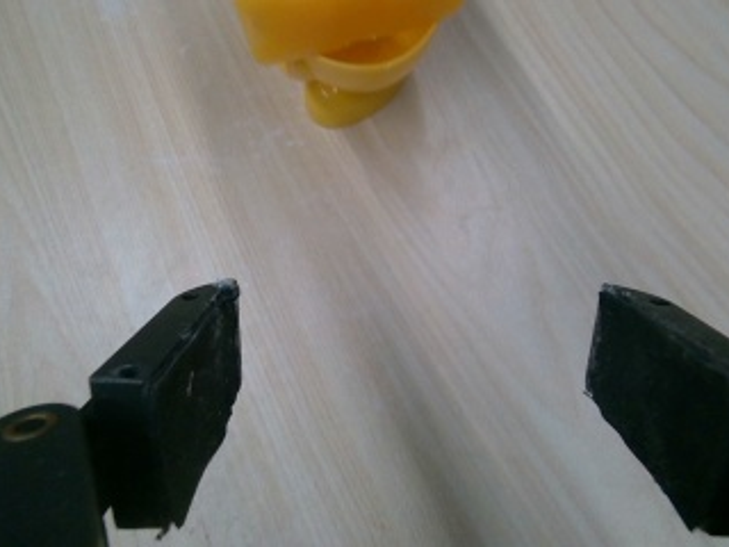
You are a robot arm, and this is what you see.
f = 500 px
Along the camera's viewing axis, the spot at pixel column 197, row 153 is 216mm out.
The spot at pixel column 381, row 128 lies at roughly 215mm from the camera.
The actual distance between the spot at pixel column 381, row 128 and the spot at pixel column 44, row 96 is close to 158mm.
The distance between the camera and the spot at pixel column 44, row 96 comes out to 229mm.
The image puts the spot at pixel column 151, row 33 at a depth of 238mm.
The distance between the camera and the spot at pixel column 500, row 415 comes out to 178mm.
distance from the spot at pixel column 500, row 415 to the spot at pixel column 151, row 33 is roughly 233mm
